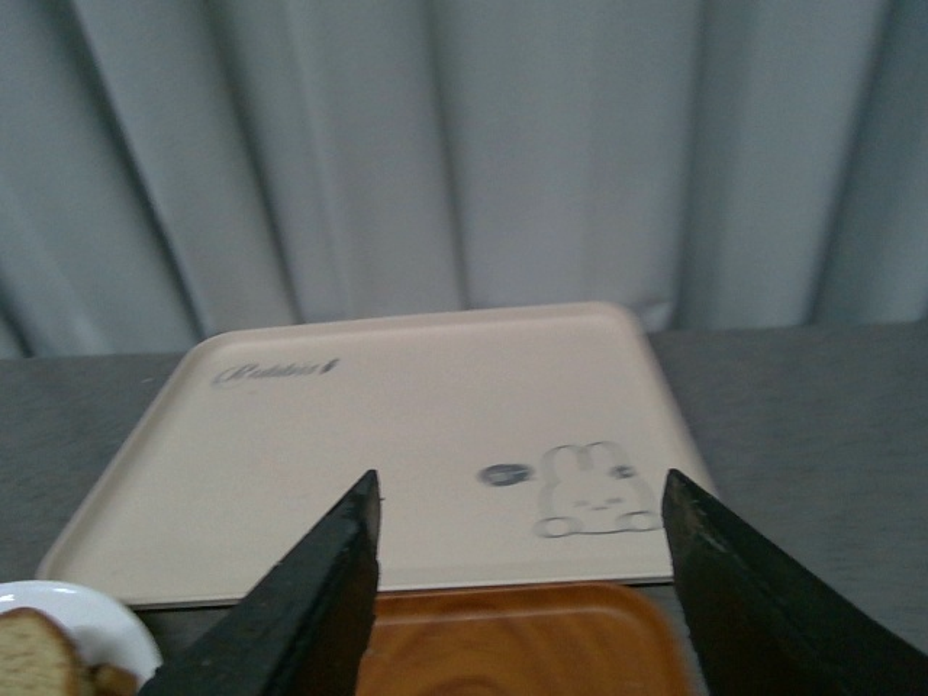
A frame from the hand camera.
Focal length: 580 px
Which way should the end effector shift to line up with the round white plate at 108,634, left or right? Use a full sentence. In this image, the round white plate at 108,634 sits on the gripper's left.
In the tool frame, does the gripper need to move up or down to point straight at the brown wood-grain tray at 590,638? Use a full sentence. In the end effector's frame, the vertical direction toward the brown wood-grain tray at 590,638 is down.
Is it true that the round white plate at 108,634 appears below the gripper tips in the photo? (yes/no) Yes.
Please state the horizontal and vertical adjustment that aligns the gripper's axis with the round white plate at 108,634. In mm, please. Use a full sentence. To line the gripper up with the round white plate at 108,634 in its own frame, it should move 176 mm left and 179 mm down.
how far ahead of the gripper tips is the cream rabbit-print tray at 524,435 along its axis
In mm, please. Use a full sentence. Along the tool axis, the cream rabbit-print tray at 524,435 sits beyond the tool tip by 240 mm.
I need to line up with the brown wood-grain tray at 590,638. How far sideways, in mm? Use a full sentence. The left/right displacement of the brown wood-grain tray at 590,638 relative to the tool tip is 51 mm right.
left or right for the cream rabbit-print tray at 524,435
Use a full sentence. Aligning the TCP with the cream rabbit-print tray at 524,435 requires a shift to the right.
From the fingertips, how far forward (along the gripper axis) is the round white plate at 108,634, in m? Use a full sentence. The fingertips would draw even with the round white plate at 108,634 after a forward move of 0.090 m.
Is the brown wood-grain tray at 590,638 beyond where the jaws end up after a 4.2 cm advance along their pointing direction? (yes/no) yes
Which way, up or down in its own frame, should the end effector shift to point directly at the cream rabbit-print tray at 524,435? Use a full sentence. In the gripper's own frame, pointing straight at the cream rabbit-print tray at 524,435 requires the gripper to move down.
